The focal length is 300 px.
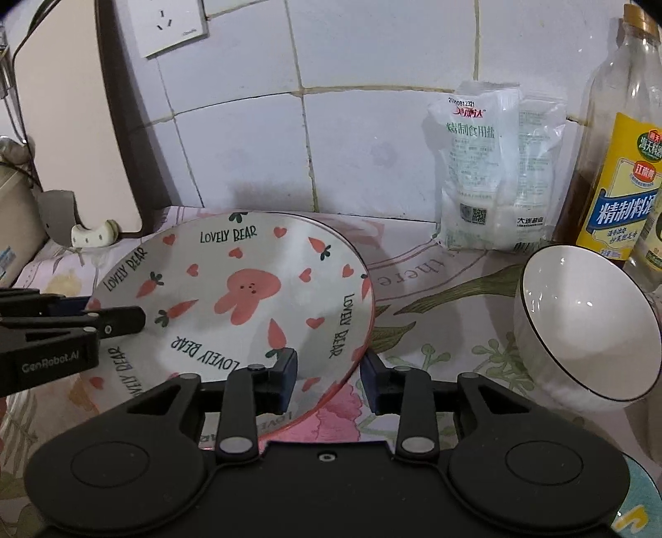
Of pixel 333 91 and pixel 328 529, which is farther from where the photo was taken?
pixel 333 91

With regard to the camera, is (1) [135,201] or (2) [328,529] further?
(1) [135,201]

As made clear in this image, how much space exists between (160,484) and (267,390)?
56 mm

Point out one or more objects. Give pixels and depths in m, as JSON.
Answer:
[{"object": "white bowl", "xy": [587, 327], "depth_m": 0.182}]

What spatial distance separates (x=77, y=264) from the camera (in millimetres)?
315

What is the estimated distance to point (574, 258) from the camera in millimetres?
164

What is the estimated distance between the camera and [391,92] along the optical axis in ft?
0.707

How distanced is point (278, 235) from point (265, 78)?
15.2 centimetres

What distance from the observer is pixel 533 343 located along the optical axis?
0.433ft

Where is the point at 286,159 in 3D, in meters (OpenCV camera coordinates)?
(-0.040, -0.128, 0.289)

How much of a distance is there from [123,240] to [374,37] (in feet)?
1.187

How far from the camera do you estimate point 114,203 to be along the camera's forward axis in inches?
12.16

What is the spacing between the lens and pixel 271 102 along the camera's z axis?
24.5 cm

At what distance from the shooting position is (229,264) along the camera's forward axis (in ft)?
0.739

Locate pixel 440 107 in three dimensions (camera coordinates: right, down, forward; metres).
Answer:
(0.083, -0.132, 0.187)

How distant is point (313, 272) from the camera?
0.669 ft

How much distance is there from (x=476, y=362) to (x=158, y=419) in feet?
0.611

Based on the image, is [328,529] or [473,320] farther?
[473,320]
